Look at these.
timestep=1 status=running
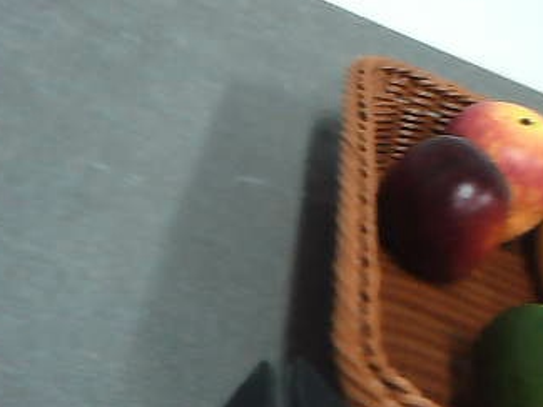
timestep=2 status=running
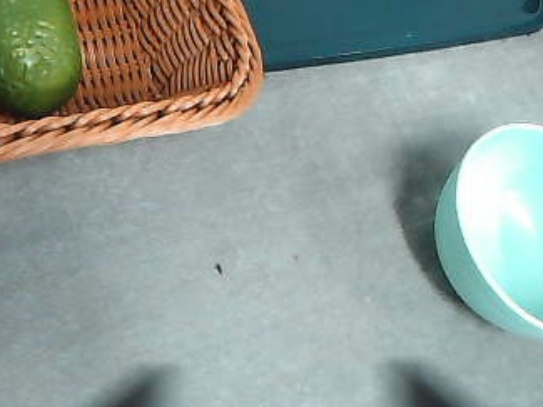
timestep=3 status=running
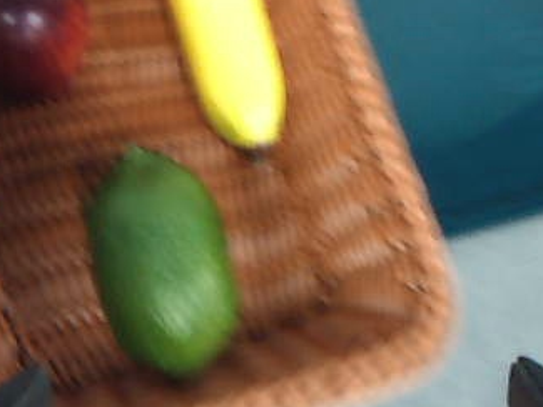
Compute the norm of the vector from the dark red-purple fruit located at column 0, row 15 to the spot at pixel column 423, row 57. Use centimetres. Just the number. 20.8
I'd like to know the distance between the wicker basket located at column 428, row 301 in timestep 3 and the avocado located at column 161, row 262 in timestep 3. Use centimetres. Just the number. 10.0
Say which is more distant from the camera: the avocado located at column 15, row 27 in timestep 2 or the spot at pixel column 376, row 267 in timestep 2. spot at pixel column 376, row 267 in timestep 2
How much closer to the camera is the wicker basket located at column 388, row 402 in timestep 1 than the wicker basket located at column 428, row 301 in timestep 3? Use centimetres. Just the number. 6.6
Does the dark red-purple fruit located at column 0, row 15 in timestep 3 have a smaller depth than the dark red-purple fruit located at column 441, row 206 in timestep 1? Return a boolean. True
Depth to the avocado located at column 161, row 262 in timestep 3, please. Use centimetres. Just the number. 26.4
